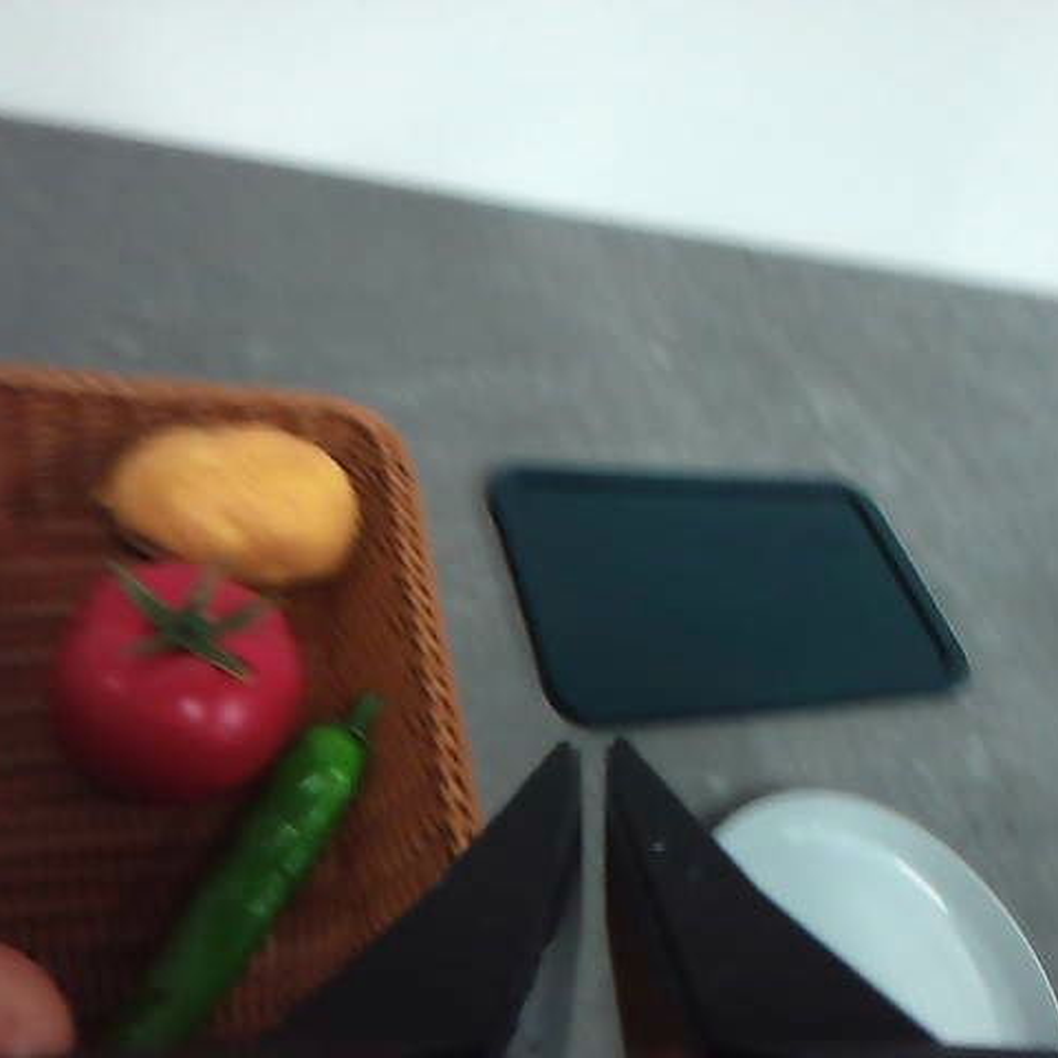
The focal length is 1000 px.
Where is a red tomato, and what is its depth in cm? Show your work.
Position in the image: (164, 726)
Endpoints: (178, 563), (178, 799)
Size in pixels = 799 − 563 = 236 px
True size ≈ 8.0 cm
Depth = focal length × true size ÷ size in pixels = 1000 × 8.0 ÷ 236 = 33.9 cm
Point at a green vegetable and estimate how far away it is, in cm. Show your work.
Position in the image: (281, 836)
Endpoints: (223, 857), (288, 898)
Size in pixels = √((288 − 223)² + (898 − 857)²) = 77 px
True size ≈ 2.5 cm
Depth = focal length × true size ÷ size in pixels = 1000 × 2.5 ÷ 77 = 32.5 cm
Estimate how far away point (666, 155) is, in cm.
76.8
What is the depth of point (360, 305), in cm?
60.3
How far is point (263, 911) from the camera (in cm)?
32.4
